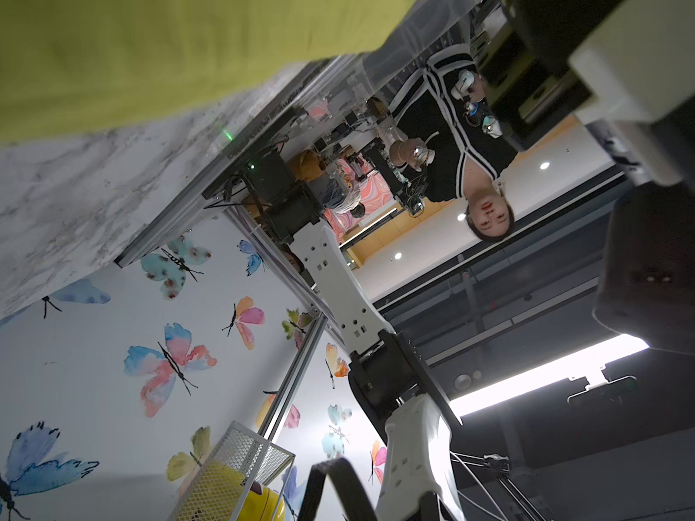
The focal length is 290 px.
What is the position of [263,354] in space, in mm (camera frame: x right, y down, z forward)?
(-209, 227, 775)

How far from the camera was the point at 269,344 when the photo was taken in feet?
2.585

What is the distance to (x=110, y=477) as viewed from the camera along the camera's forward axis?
46.7cm

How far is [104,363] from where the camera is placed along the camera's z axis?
48.8cm

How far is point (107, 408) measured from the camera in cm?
48.2

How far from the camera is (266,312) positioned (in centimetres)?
79.3

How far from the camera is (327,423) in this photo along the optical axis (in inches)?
33.17

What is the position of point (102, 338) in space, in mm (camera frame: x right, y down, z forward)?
(-374, 113, 490)

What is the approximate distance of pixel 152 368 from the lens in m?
0.549

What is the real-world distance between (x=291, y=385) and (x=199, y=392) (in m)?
0.245

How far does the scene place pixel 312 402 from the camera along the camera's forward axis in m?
0.835

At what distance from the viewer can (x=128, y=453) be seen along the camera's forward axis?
49.3 cm

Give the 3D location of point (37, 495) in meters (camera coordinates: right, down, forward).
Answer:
(-0.390, 0.280, 0.412)
